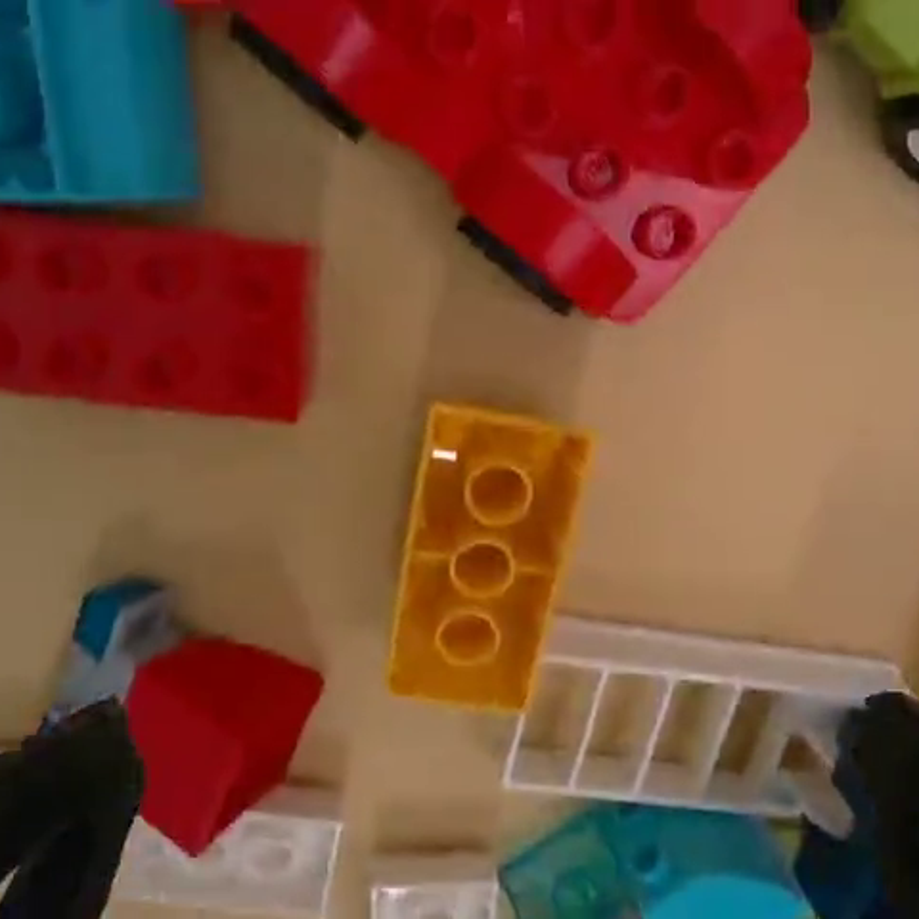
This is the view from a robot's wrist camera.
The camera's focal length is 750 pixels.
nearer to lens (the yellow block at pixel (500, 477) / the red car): The red car
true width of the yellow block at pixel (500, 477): 3.2 centimetres
